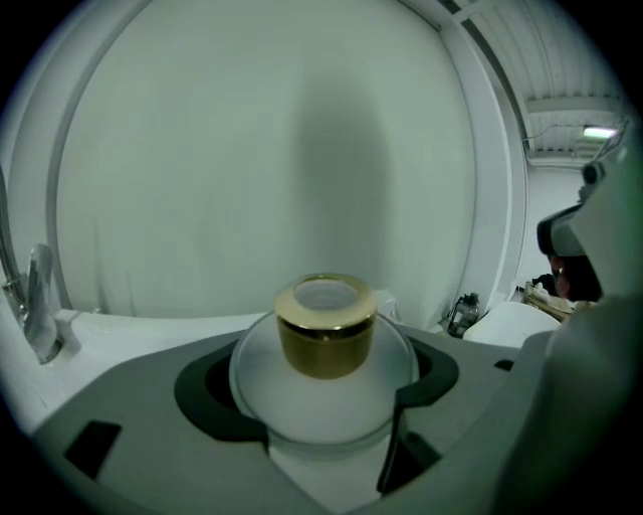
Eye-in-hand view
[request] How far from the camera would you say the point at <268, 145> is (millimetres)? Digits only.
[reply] 230
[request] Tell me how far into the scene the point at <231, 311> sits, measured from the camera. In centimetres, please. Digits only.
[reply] 27.8
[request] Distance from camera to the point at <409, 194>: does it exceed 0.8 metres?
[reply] No.
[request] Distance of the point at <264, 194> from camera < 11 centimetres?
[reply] No.
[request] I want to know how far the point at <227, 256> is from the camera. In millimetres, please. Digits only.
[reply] 253
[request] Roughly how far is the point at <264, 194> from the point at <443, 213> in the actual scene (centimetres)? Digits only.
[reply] 58.4
